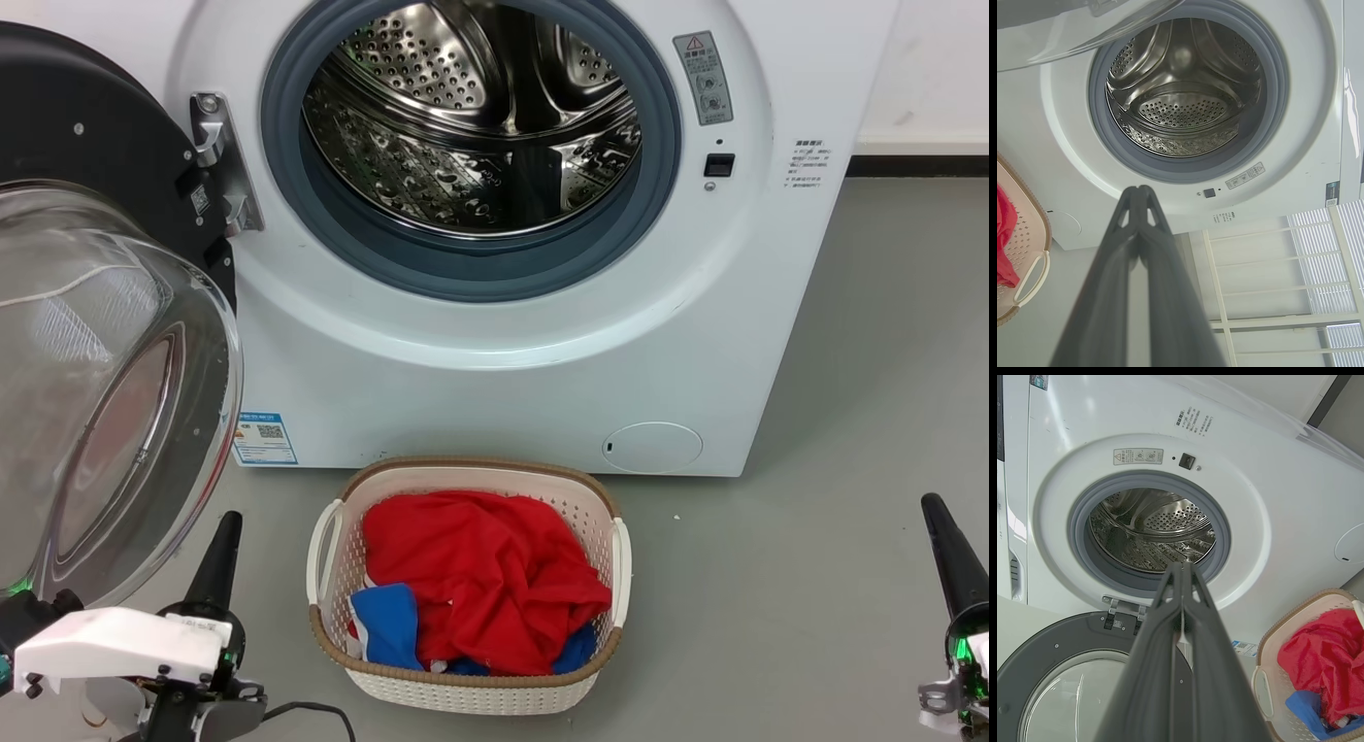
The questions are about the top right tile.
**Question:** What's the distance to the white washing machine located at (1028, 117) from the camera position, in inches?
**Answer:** 17.2 in, roughly.

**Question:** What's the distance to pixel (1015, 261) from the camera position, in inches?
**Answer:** 18.7 in, roughly.

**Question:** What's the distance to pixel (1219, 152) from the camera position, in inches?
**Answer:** 21.0 in, roughly.

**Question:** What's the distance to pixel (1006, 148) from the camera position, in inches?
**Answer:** 18.9 in, roughly.

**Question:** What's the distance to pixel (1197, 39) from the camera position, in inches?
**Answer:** 27.5 in, roughly.

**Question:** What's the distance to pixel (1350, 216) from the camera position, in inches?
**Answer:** 61.7 in, roughly.

